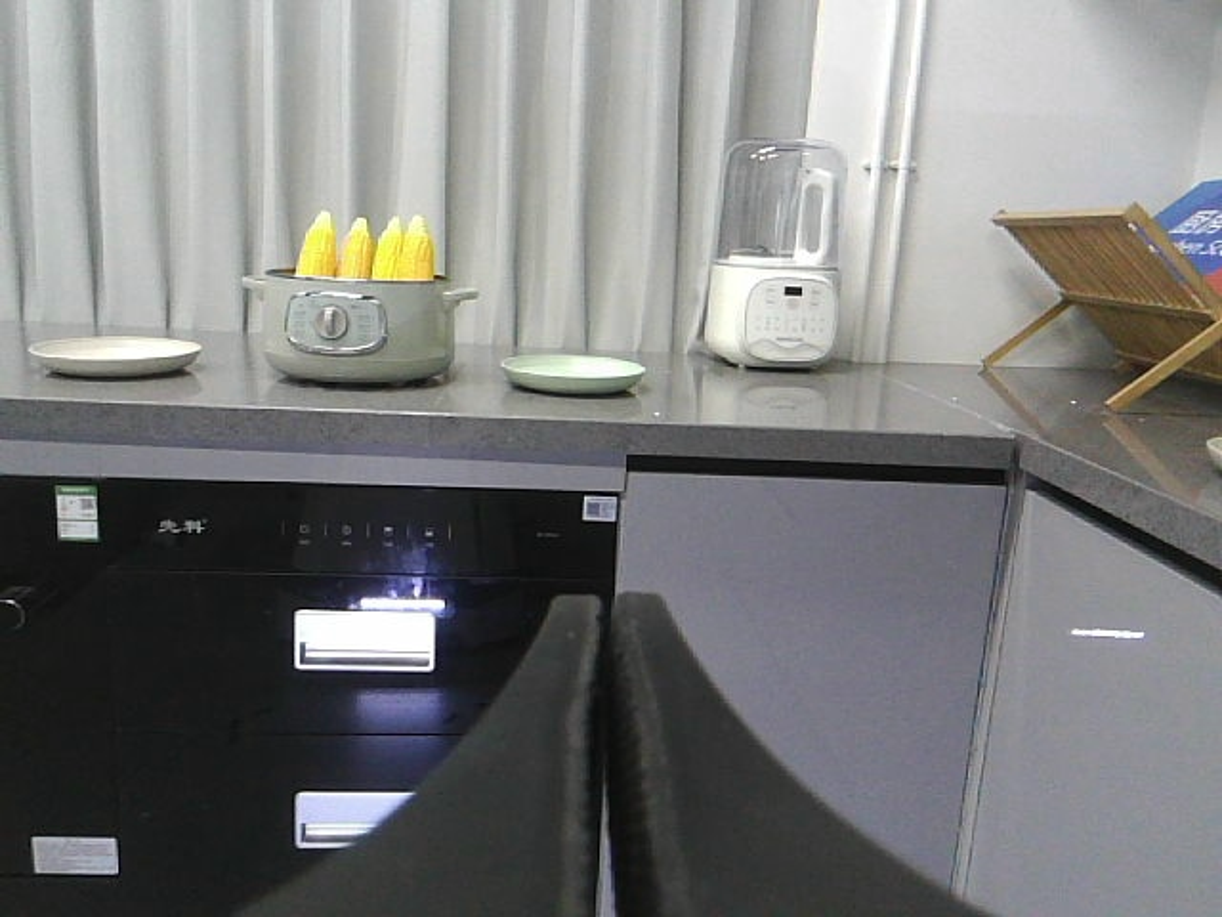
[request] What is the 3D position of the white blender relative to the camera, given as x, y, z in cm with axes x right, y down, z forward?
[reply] 25.7, -23.6, 147.7
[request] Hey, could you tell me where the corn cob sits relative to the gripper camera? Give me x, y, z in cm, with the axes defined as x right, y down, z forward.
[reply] -39.5, -22.2, 126.8
